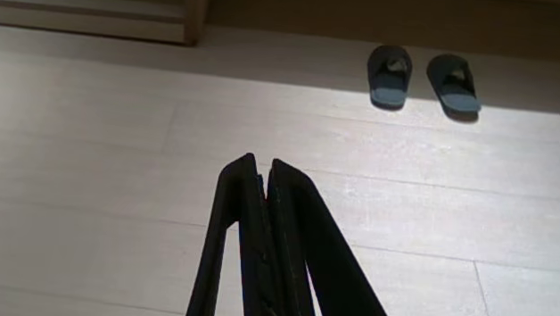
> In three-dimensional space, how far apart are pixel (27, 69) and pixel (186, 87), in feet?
1.3
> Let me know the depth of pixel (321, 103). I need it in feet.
4.5
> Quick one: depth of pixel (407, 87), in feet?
4.8
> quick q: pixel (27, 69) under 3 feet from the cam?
no
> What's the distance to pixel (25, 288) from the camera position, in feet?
2.8
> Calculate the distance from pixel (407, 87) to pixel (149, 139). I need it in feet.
2.1
